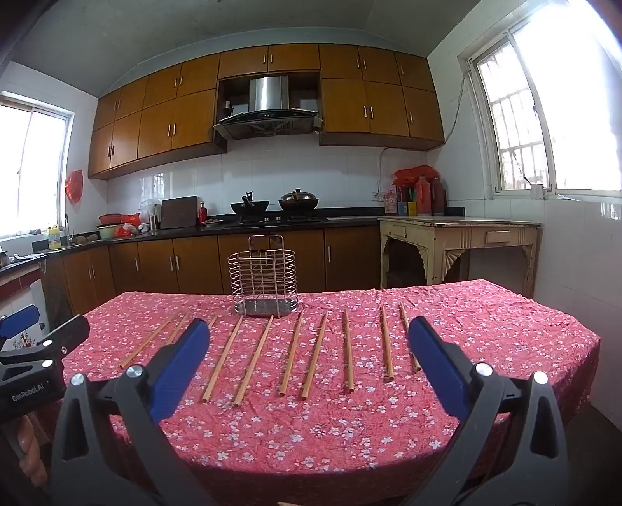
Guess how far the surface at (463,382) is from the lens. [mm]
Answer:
The depth is 60 millimeters.
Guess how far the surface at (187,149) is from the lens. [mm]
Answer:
The depth is 1745 millimeters.
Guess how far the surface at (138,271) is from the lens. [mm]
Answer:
The depth is 1630 millimeters.
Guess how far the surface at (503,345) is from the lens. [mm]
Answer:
The depth is 293 millimeters.
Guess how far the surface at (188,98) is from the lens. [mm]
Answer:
The depth is 1596 millimeters.
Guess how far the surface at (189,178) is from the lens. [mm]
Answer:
The depth is 2085 millimeters.
